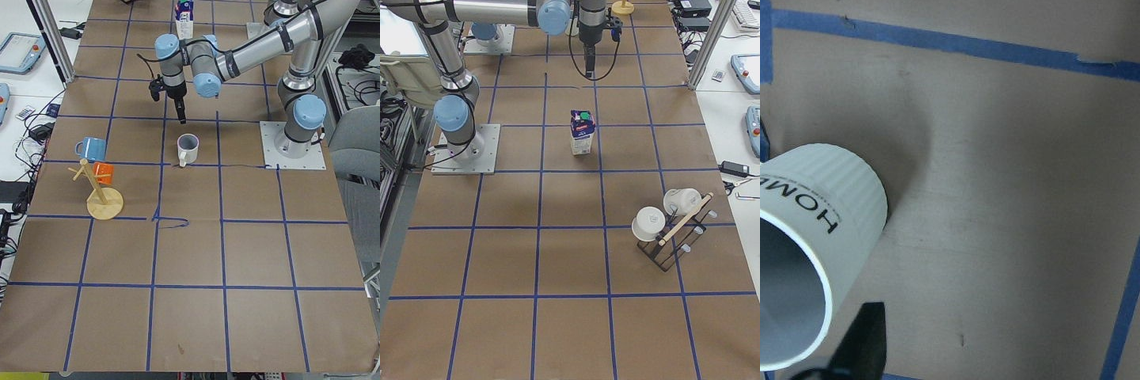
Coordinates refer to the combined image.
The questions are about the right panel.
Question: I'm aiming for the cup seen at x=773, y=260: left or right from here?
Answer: Left.

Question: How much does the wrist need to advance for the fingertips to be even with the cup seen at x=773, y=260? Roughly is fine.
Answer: 9 centimeters.

